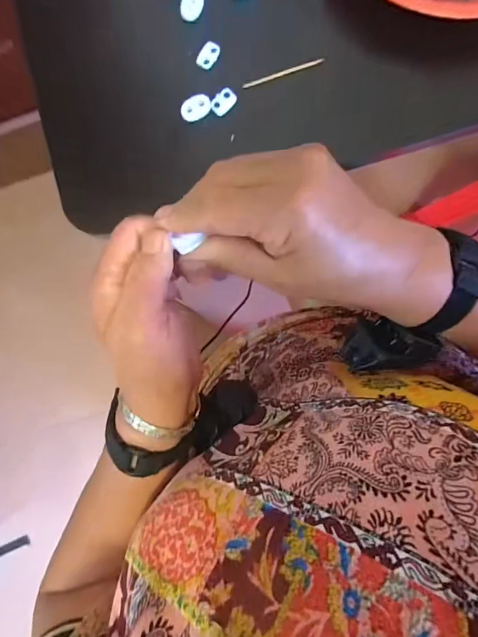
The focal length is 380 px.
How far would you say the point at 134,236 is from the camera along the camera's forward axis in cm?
21.1

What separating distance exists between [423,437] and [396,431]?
13 mm

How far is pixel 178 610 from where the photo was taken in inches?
7.03

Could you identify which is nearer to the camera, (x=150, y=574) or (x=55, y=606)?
(x=150, y=574)

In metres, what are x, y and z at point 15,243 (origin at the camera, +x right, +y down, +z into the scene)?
(-0.835, -0.282, 1.430)

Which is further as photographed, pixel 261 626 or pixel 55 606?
pixel 55 606

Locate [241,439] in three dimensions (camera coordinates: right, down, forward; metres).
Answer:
(0.002, 0.082, 0.257)

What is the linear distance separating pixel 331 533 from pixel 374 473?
3.5 cm

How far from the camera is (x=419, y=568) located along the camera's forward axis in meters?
0.152

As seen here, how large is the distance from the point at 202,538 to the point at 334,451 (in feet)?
0.273

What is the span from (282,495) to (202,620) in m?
0.065

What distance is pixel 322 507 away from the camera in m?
0.187

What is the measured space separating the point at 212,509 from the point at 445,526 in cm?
11.4

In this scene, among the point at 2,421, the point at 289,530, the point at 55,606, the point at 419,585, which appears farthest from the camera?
the point at 2,421

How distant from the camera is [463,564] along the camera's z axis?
5.88 inches

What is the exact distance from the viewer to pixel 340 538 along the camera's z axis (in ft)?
0.571

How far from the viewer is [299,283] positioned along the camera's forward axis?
0.203 metres

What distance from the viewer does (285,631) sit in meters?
0.159

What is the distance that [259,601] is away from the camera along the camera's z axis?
0.169 m

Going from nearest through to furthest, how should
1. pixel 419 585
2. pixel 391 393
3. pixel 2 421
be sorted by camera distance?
1. pixel 419 585
2. pixel 391 393
3. pixel 2 421

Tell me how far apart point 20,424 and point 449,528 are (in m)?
1.885

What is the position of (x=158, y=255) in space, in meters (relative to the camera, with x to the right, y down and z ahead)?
(-0.043, -0.034, 0.205)

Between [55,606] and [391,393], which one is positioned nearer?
[391,393]
